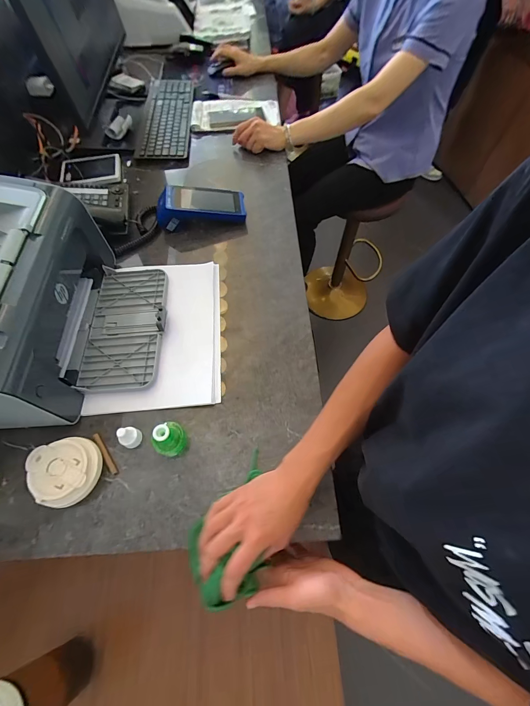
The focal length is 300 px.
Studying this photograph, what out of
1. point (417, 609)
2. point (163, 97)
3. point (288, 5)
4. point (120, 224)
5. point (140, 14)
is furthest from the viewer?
point (288, 5)

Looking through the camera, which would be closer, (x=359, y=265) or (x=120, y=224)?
(x=120, y=224)

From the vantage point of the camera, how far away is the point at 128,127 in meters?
0.799

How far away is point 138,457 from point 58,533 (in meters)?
0.128

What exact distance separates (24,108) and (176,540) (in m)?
0.971

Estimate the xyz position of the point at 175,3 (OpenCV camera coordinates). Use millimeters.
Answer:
(-297, -1166, 1008)

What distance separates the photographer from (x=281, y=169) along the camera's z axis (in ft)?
2.484

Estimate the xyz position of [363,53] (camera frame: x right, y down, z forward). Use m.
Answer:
(0.267, -0.811, 0.820)

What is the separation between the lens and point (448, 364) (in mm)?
231

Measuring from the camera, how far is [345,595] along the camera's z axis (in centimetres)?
32.7

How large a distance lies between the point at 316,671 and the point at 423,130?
1321 mm

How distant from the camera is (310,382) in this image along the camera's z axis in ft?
1.596

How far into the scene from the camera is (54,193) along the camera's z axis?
464 mm

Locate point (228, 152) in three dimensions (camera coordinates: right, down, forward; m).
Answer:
(-0.095, -0.527, 0.796)

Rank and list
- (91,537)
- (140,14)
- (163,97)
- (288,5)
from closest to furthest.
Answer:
(91,537), (163,97), (140,14), (288,5)

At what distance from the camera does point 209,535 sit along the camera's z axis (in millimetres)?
359

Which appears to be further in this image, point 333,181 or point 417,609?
point 333,181

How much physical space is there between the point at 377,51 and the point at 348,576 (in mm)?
1149

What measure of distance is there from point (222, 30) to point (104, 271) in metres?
1.100

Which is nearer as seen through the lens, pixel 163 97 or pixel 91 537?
pixel 91 537

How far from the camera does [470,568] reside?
0.189 meters

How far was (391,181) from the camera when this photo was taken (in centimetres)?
100.8

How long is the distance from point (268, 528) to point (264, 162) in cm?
80.7
